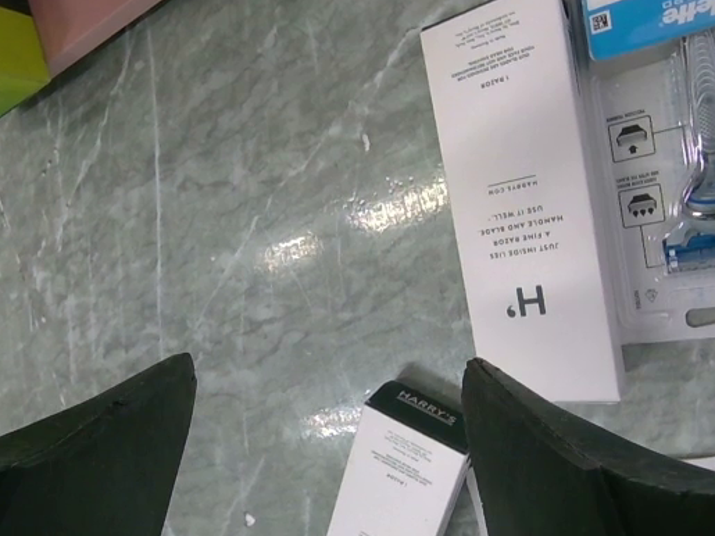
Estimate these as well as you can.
**Question:** Along the gripper's pointing direction, would the blue-carded blister pack at (636, 9) lie beyond a 0.2 meters advance?
A: Yes B: No
**Answer:** B

**Question:** The blue-carded blister pack at (636, 9) sits on which side of the fingers, left or right?
A: right B: left
**Answer:** A

**Question:** need to line the fingers up with the white box at (510, 120), which way, left or right?
A: right B: left
**Answer:** A

**Question:** Determine the axial distance between the fingertips and the white box at (510, 120).
A: 0.114 meters B: 0.059 meters C: 0.219 meters
**Answer:** A

